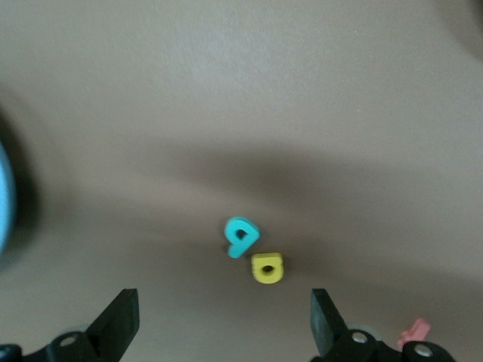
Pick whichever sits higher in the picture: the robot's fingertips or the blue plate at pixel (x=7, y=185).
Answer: the blue plate at pixel (x=7, y=185)
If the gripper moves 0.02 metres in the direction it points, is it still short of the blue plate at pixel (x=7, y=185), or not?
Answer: yes
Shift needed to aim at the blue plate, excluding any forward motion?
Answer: left 0.162 metres, up 0.057 metres
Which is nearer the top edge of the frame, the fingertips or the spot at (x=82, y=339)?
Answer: the fingertips
